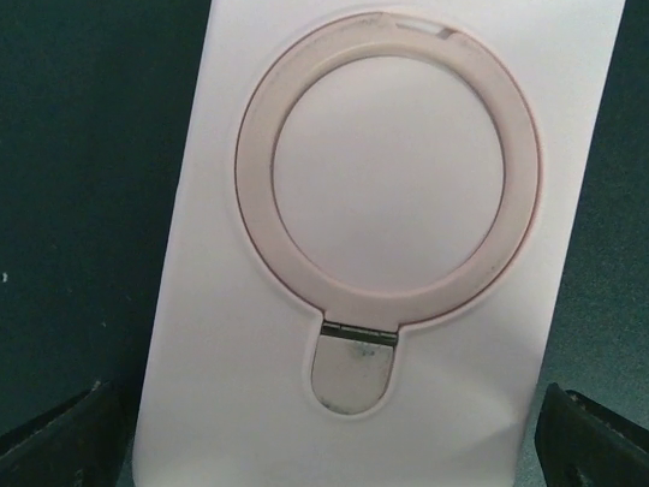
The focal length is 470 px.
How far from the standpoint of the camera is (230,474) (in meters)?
0.09

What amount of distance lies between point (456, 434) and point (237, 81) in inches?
3.09

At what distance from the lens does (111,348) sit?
0.313 ft

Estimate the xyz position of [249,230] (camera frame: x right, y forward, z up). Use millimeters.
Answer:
(-13, 85, 2)

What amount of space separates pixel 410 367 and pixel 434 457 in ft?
0.07

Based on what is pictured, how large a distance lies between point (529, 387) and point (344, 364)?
0.04 metres

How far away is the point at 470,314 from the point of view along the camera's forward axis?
90 millimetres

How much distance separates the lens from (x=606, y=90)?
3.94 inches

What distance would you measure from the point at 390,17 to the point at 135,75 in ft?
0.16

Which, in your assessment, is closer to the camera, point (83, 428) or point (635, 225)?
point (83, 428)

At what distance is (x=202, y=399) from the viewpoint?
8.6 cm

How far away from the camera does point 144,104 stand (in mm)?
93

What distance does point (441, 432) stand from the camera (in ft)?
0.30

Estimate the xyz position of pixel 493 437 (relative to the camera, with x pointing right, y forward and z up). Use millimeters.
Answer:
(34, 93, -39)

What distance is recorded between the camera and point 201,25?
0.305 ft

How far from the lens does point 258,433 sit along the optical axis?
8.8 centimetres

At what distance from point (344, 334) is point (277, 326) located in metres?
0.01

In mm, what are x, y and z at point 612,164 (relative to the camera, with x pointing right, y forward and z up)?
(62, 101, 17)

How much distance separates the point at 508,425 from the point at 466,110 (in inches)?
2.45
